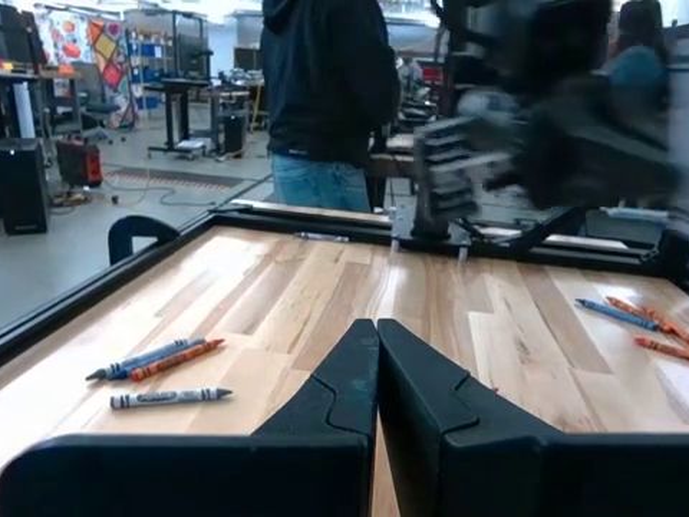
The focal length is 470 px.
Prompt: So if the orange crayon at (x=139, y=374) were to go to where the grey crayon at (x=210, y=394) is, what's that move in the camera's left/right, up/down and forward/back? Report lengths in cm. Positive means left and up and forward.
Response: -6.5, -1.1, -2.0

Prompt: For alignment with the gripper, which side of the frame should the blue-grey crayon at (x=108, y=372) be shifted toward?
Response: right

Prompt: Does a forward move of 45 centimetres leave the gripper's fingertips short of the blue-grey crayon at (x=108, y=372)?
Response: no

